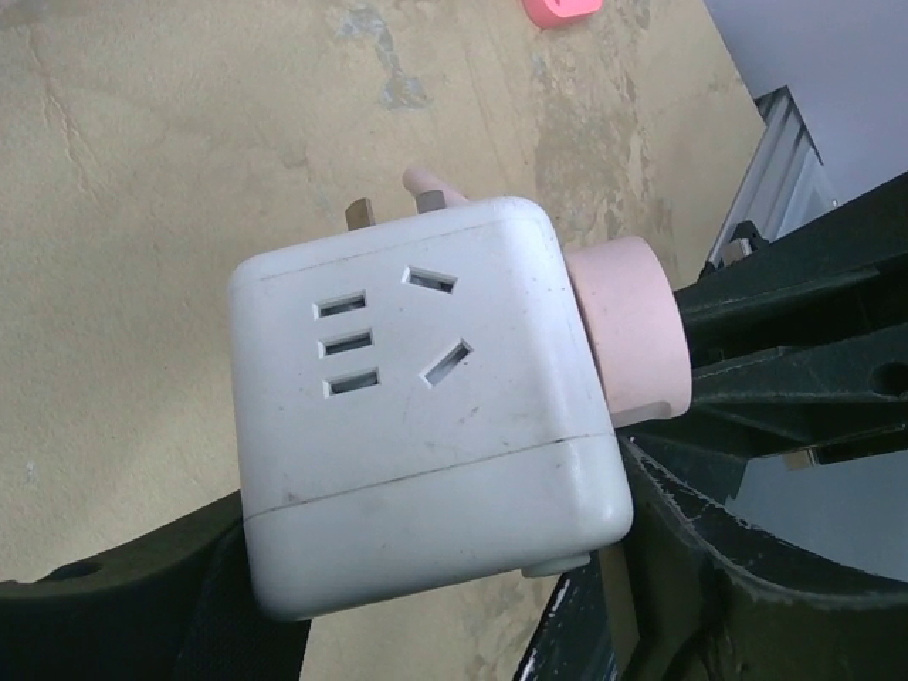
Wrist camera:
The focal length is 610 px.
The breadth of the white cube socket at column 436, row 475 is about 5.6 centimetres.
The actual distance between the white cube socket at column 436, row 475 and the pale pink block at column 619, row 283 is close to 4.6 centimetres.
Along the camera's viewing axis, the pale pink block at column 619, row 283 is 10.7 centimetres out.
